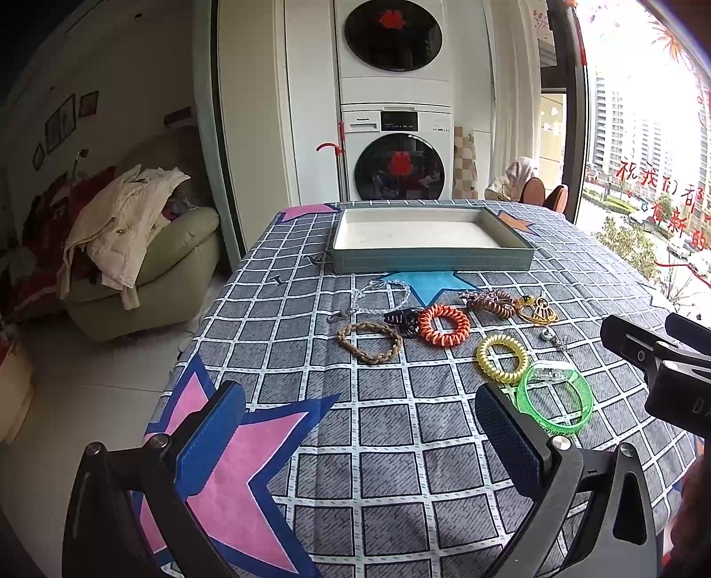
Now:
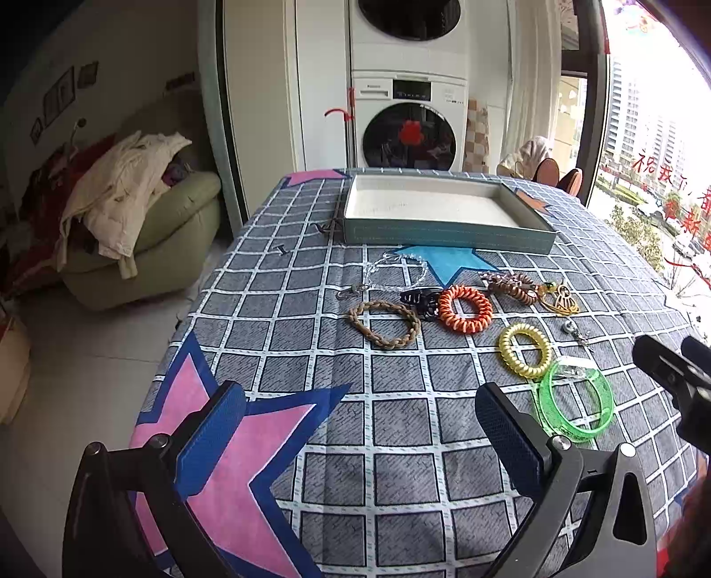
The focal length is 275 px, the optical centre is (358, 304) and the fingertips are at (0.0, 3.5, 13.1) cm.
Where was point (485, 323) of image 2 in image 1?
[462, 337]
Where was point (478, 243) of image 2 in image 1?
[459, 265]
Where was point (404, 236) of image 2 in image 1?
[389, 264]
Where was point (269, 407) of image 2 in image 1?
[266, 417]
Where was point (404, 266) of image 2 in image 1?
[388, 291]
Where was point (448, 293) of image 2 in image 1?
[428, 312]
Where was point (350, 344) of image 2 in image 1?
[339, 360]
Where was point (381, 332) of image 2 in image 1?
[366, 349]
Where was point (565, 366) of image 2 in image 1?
[541, 369]
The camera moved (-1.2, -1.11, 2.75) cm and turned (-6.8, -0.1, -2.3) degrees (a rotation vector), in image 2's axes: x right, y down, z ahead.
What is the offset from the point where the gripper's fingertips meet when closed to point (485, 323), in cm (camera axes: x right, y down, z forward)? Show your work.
Same point in image 1: (462, 337)
Lens distortion: too large to triangulate
Estimated depth ≈ 21.8 cm
Right of the camera ≈ 10.9 cm
Down from the camera ≈ 1.7 cm
From the fingertips = (right, down, depth) − fingertips = (10.9, 1.7, 21.8) − (0.0, 3.5, 13.1) = (10.9, -1.8, 8.7) cm
Would the fingertips close on that exact spot? no
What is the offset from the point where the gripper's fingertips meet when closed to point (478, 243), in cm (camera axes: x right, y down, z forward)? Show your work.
Same point in image 1: (459, 265)
Lens distortion: too large to triangulate
Estimated depth ≈ 31.9 cm
Right of the camera ≈ 15.2 cm
Down from the camera ≈ -7.7 cm
From the fingertips = (right, down, depth) − fingertips = (15.2, -7.7, 31.9) − (0.0, 3.5, 13.1) = (15.2, -11.2, 18.8) cm
Would the fingertips close on that exact spot? no
